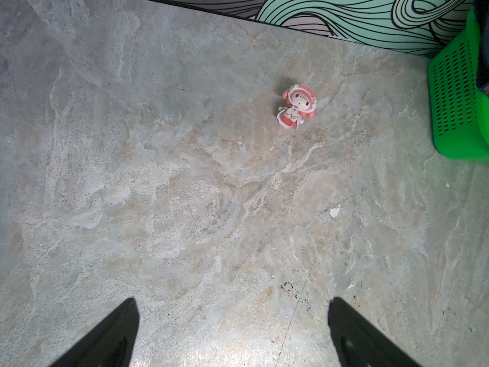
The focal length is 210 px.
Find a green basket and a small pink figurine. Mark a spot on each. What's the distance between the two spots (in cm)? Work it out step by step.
Green basket: at (466, 138), depth ≈ 33.7 cm
Small pink figurine: at (299, 96), depth ≈ 31.9 cm
Gap across the image ≈ 28.6 cm
Depth gap = 33.7 − 31.9 = 1.8 cm
Total distance = √(gap across the image² + depth gap²) = √(28.6² + 1.8²) = 28.7 cm
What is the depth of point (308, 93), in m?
0.322
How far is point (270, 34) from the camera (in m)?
0.367
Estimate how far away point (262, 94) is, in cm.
34.8
